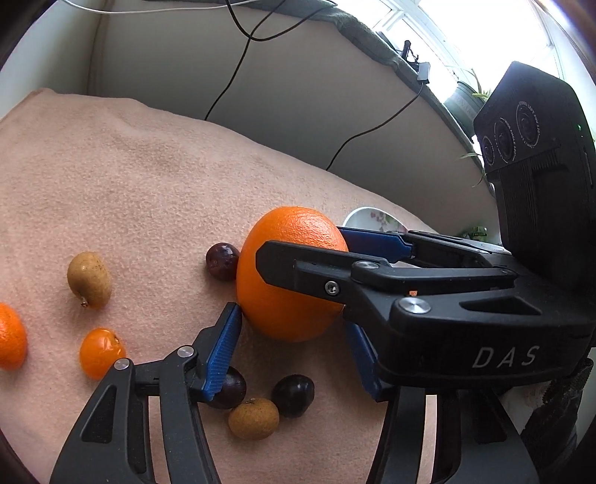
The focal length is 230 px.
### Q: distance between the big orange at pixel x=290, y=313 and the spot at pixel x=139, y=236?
10.4cm

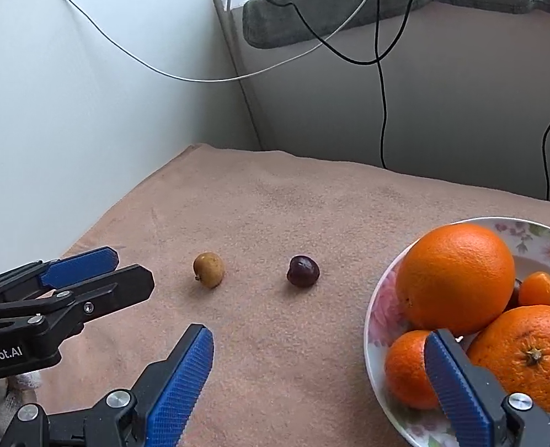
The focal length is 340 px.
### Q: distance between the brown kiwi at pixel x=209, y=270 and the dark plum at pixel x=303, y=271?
8.1cm

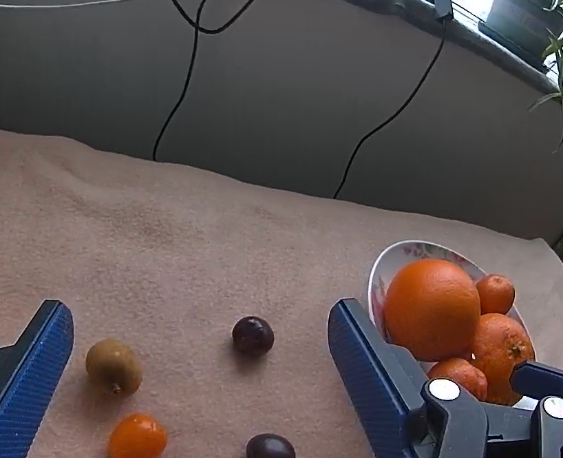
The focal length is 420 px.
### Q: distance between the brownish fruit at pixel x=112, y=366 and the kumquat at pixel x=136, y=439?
3.7cm

